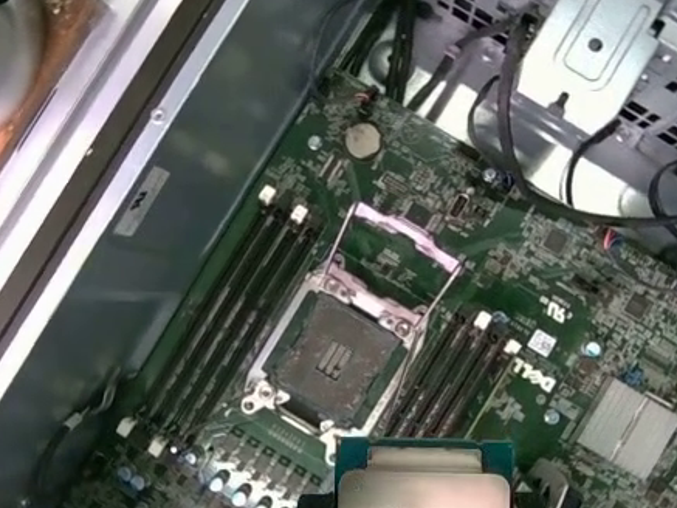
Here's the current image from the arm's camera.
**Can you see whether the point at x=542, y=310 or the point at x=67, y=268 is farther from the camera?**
point at x=542, y=310

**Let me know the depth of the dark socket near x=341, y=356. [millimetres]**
344

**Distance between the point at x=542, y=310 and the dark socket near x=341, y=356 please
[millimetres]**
116

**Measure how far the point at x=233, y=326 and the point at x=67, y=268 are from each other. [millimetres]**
149

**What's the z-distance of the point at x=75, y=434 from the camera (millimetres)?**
320

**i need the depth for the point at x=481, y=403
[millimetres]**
336

